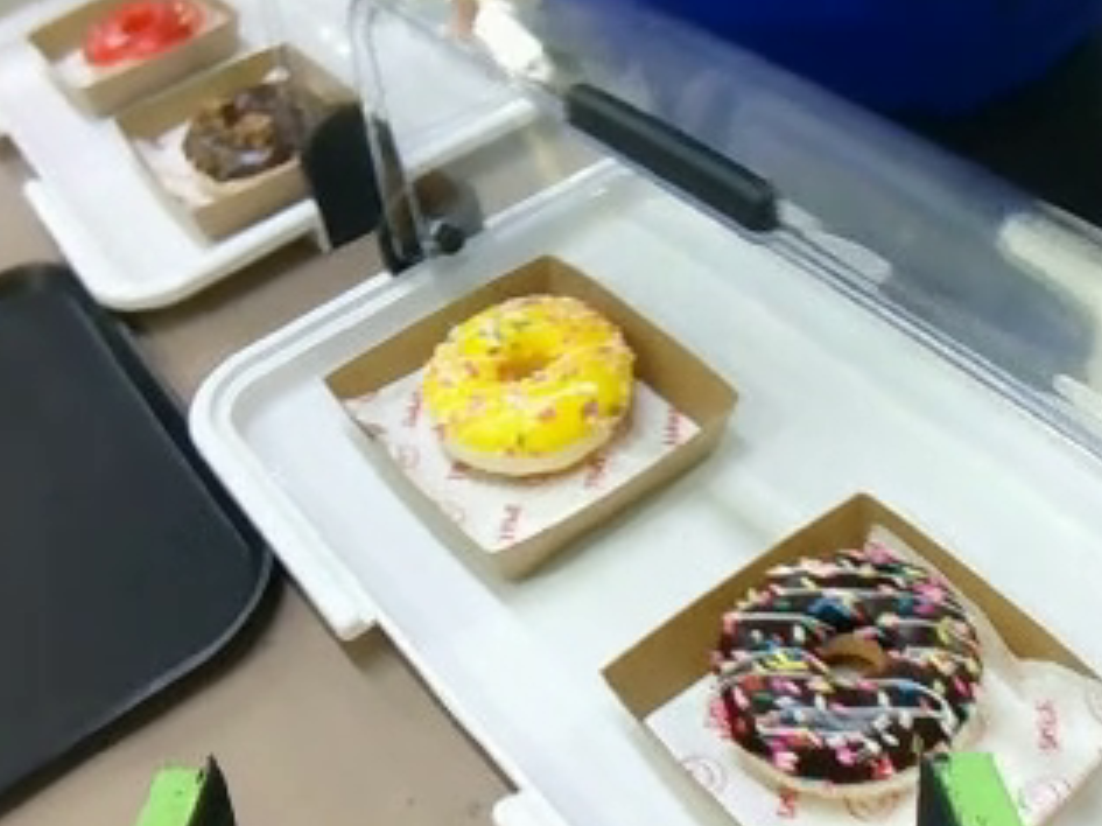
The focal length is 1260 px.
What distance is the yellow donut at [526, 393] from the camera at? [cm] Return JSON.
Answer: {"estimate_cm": 53.1}
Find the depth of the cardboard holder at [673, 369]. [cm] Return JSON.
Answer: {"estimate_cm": 55.3}
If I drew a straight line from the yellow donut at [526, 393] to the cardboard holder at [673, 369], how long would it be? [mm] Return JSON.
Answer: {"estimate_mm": 67}
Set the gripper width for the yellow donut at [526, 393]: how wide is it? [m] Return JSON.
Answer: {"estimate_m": 0.091}
